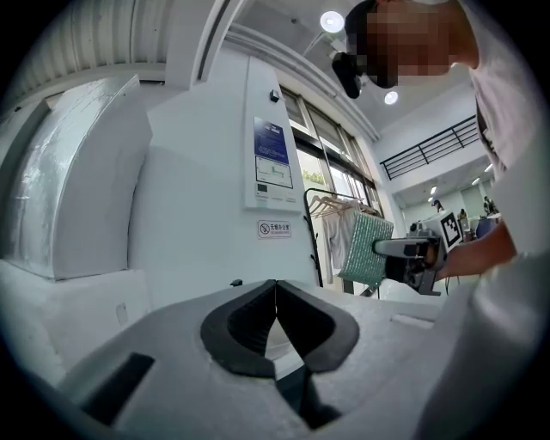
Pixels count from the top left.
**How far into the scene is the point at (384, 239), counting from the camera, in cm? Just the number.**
19.1

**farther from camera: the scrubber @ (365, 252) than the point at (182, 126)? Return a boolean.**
False

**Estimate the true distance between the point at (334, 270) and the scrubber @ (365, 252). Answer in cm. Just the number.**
112.0

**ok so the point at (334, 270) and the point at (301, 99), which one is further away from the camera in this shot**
point at (301, 99)

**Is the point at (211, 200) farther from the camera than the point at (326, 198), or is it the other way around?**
point at (326, 198)

